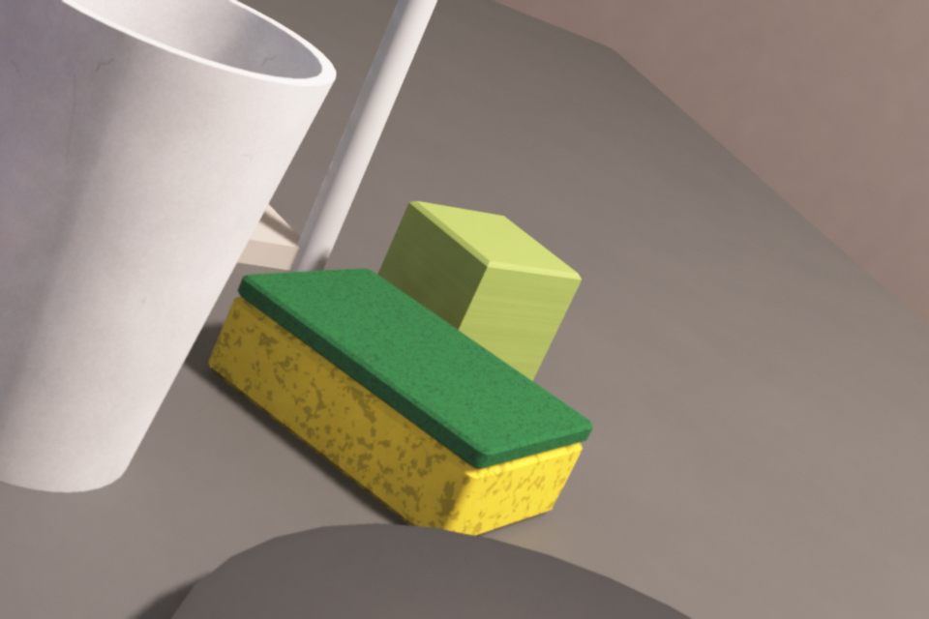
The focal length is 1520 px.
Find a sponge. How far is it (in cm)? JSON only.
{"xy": [398, 398], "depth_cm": 38.6}
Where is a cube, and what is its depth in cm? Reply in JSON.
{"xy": [482, 280], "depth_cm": 47.0}
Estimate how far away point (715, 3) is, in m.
3.472
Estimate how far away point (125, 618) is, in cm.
30.3
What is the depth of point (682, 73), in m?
3.525
